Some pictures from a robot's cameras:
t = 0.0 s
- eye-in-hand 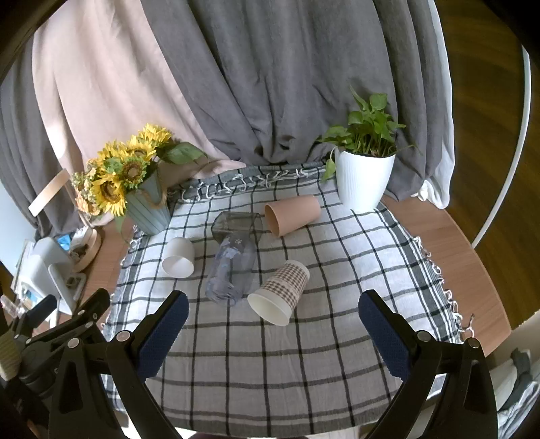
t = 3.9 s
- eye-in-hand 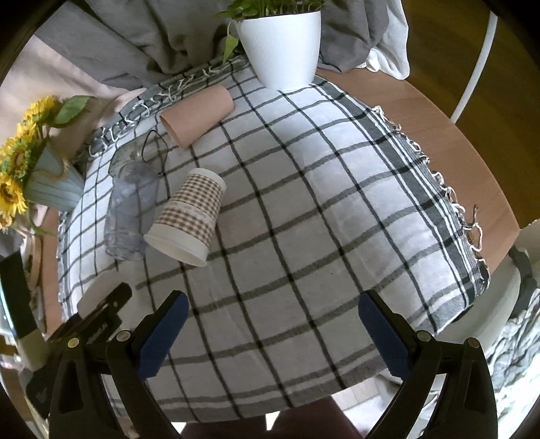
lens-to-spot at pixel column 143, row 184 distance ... 22.4 cm
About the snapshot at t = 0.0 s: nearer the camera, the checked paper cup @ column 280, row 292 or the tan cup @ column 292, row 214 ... The checked paper cup
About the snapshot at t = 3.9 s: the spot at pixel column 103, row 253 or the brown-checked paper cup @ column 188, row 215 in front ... The brown-checked paper cup @ column 188, row 215
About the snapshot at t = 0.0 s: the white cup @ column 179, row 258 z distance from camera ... 37.0 cm
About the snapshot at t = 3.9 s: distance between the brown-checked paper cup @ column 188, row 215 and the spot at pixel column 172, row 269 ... 8.9 cm
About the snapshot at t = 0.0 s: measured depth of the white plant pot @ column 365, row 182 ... 40.3 cm
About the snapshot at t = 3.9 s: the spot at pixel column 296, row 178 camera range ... 24.6 cm
